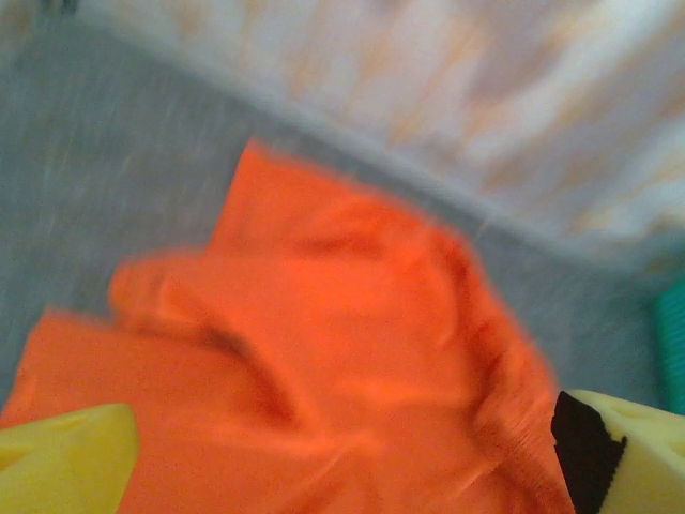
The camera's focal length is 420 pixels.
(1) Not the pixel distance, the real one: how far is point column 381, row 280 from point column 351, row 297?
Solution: 1.8 in
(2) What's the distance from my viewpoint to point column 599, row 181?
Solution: 20.1 in
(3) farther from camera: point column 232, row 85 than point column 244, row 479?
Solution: yes
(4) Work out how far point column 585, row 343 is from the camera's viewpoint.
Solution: 20.9 in
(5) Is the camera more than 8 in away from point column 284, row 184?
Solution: yes
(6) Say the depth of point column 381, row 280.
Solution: 17.3 in
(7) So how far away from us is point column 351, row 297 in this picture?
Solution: 16.1 in
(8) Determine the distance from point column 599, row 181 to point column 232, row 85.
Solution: 18.2 in
